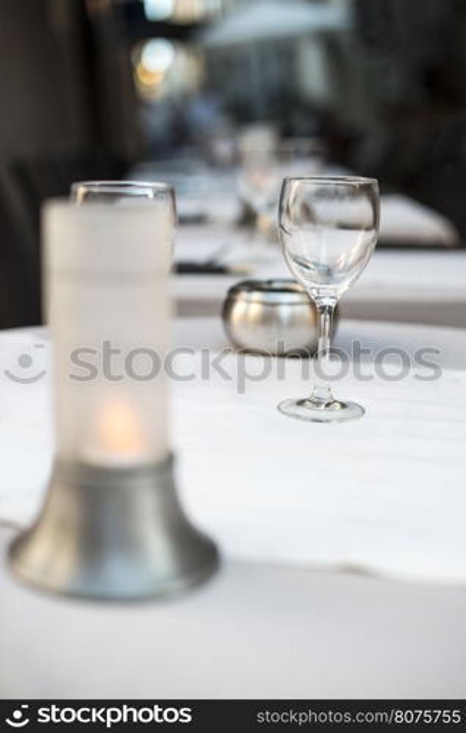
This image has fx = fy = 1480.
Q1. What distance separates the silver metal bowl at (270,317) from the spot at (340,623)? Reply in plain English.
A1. Between the silver metal bowl at (270,317) and the spot at (340,623), the distance is 19.6 in.

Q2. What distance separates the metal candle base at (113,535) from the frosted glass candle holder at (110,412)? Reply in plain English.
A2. Between the metal candle base at (113,535) and the frosted glass candle holder at (110,412), the distance is 2.5 in.

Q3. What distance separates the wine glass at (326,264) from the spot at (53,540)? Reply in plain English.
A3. Between the wine glass at (326,264) and the spot at (53,540), the distance is 16.1 in.

